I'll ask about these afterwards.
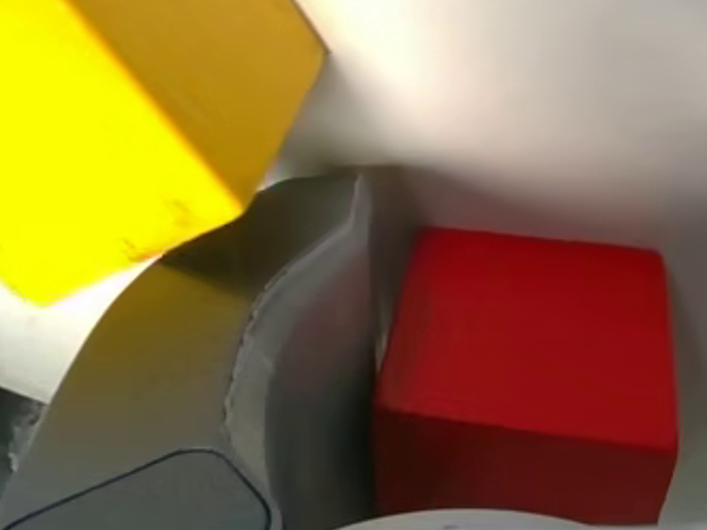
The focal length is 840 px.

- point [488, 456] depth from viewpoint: 0.109m
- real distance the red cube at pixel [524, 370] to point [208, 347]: 0.046m
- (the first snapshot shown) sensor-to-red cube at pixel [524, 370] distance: 0.112m
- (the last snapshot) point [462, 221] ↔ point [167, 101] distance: 0.062m
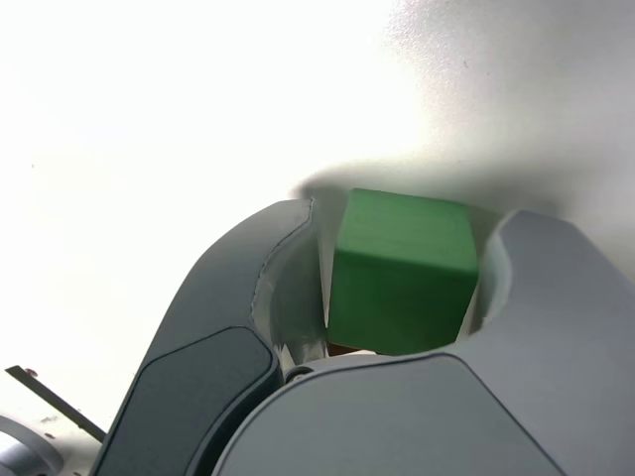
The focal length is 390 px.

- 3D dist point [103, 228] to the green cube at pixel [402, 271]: 0.144m
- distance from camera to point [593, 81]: 0.106m
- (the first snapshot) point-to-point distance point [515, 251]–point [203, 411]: 0.068m
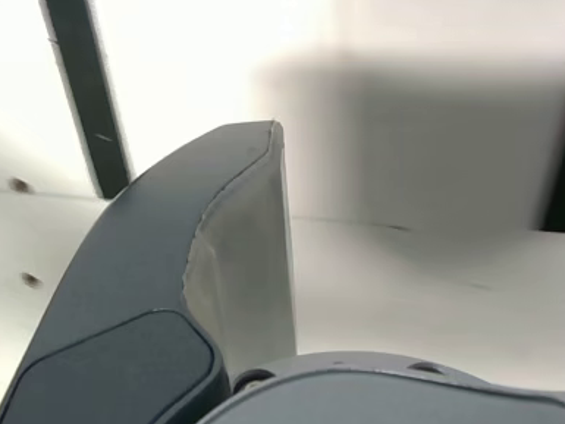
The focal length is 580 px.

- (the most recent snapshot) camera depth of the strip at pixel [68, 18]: 0.207m
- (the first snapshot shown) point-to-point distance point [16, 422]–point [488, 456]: 0.147m
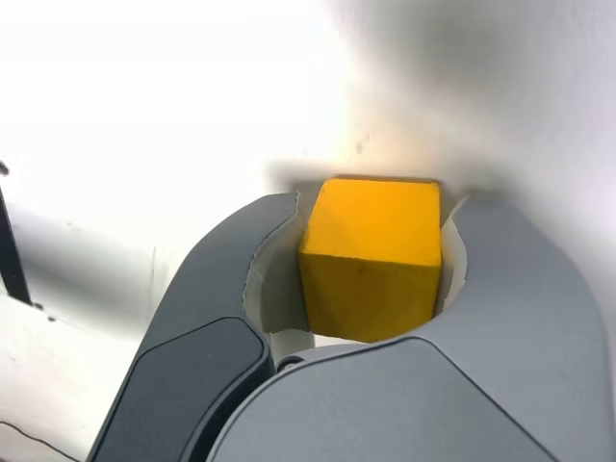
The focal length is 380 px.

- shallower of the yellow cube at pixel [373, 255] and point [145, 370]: point [145, 370]
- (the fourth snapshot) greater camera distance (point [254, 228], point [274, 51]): point [274, 51]
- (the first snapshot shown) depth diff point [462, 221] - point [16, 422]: -0.075m
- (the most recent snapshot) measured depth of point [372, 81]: 0.119m
